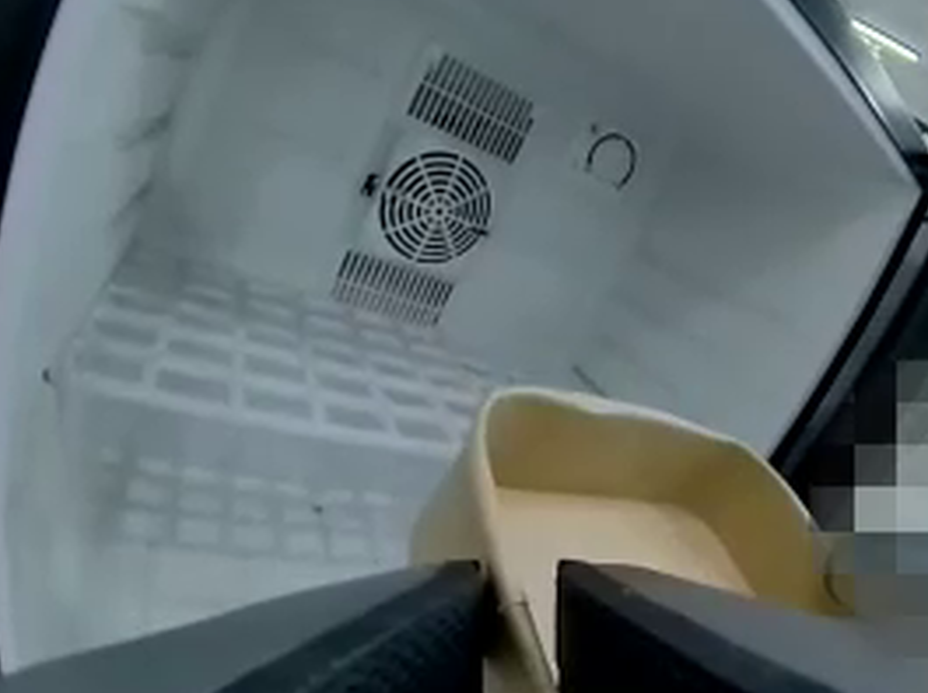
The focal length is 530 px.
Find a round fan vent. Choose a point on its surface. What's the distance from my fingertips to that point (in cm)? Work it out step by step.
Where the fingertips would meet: pixel (548, 543), depth: about 11.0 cm
Round fan vent: pixel (439, 190), depth: about 35.2 cm
Ahead = object depth - fingertip depth = 35.2 - 11.0 = 24.2 cm
Right of the fingertips: about -5.8 cm
Down from the fingertips: about -12.8 cm
Distance = sqrt(ahead^2 + right^2 + down^2) = sqrt(24.2^2 + (-5.8)^2 + (-12.8)^2) = 28.0 cm
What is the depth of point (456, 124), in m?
0.35
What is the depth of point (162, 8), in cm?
14.5
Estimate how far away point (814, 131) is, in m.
0.26
